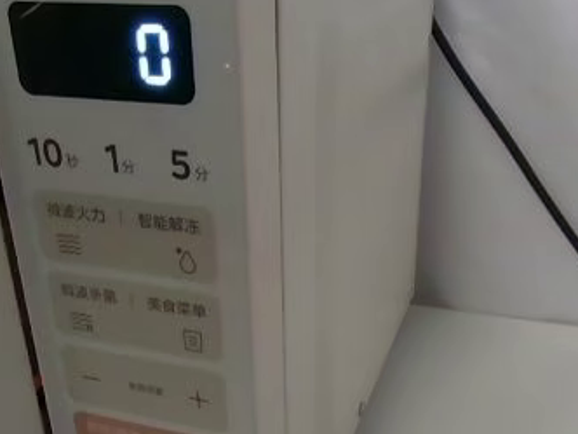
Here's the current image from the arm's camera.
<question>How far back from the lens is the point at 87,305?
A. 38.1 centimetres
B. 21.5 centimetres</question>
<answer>B. 21.5 centimetres</answer>
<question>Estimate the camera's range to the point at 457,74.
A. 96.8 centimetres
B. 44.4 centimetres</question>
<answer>B. 44.4 centimetres</answer>
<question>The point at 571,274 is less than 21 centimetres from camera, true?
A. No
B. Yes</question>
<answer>A. No</answer>
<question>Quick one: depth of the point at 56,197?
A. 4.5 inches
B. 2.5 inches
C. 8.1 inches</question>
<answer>C. 8.1 inches</answer>
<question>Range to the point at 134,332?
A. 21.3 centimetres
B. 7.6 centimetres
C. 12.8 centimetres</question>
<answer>A. 21.3 centimetres</answer>
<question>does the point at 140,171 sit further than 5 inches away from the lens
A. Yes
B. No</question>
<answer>A. Yes</answer>
